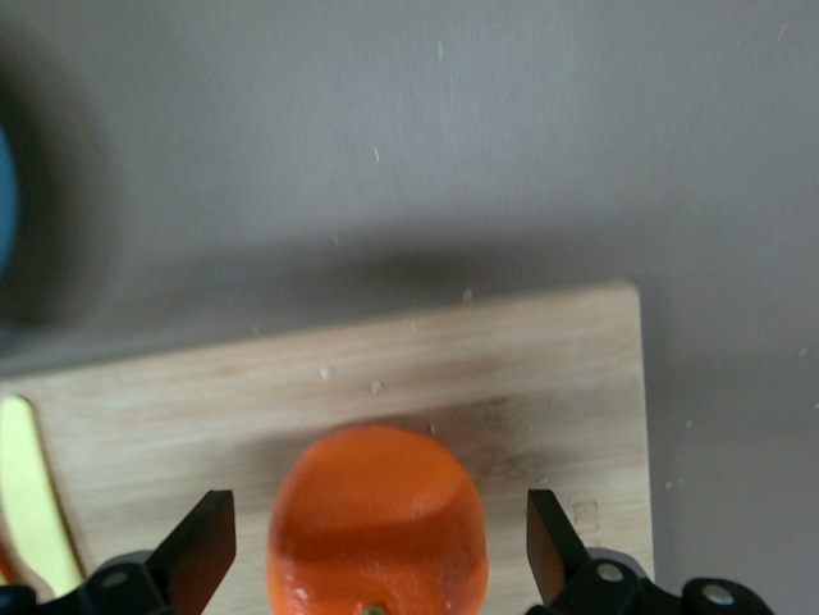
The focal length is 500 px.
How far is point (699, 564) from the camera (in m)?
0.21
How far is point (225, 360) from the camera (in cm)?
18.1
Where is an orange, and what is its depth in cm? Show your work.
Position in the image: (376, 525)
Endpoints: (271, 520), (483, 520)
Apparent size = 483 - 271 = 212 px
Actual size ≈ 6.5 cm
Depth = focal length * actual size / apparent size = 500 * 6.5 / 212 = 15.3 cm
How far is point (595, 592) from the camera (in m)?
0.10
